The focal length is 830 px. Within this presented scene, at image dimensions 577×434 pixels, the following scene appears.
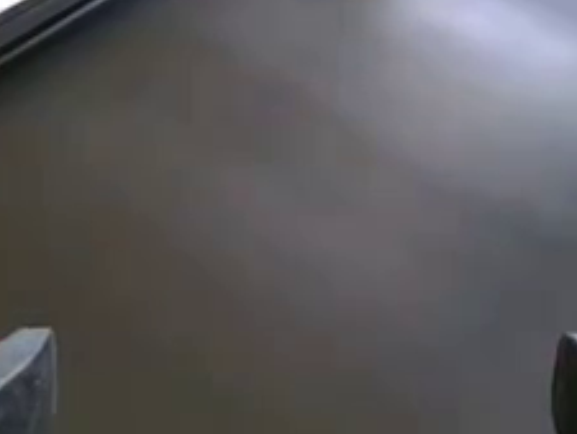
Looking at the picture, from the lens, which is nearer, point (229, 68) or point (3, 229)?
point (3, 229)

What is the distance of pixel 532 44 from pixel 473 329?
22.0 cm

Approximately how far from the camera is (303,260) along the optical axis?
363 millimetres

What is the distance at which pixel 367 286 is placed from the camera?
361 mm

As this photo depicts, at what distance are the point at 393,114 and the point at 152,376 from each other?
0.657 feet

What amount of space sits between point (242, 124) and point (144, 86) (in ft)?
0.177

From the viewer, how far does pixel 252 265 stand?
1.168 feet

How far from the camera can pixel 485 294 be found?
37.1cm

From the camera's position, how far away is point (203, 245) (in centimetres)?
35.7

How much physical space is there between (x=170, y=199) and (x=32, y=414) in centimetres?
27.3

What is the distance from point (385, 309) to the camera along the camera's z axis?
35.4 cm

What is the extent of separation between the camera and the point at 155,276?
1.121ft

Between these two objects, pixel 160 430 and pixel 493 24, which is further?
pixel 493 24

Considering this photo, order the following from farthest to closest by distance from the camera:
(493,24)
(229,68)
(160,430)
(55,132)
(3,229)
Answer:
(493,24), (229,68), (55,132), (3,229), (160,430)

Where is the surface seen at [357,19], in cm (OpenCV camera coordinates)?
(3.9, -11.4, 48.9)

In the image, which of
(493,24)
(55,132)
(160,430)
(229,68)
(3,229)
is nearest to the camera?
(160,430)

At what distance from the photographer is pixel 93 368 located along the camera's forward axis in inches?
12.13

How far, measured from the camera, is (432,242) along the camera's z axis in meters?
0.384

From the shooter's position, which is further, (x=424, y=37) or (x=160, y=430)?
(x=424, y=37)

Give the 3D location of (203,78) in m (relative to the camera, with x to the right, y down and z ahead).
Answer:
(-0.045, -0.071, 0.429)

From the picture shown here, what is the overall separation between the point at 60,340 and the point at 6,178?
0.288 ft

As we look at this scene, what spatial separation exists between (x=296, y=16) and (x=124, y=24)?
0.326ft

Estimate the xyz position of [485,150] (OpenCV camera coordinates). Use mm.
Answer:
(99, -34, 434)
